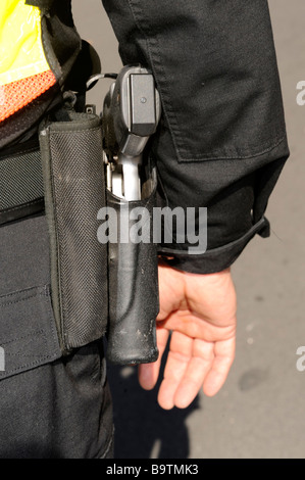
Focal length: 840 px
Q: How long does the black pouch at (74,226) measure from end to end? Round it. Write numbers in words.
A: twenty-seven centimetres
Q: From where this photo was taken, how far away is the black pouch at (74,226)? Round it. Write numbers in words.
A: ninety-six centimetres
